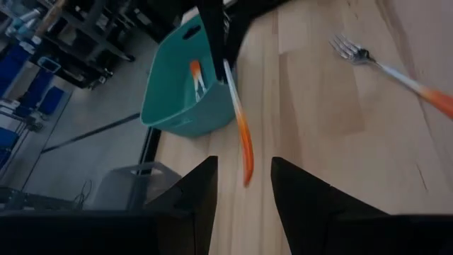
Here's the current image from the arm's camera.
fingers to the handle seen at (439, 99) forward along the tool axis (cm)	10.2
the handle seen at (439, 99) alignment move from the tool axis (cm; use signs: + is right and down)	[17.7, -1.2]
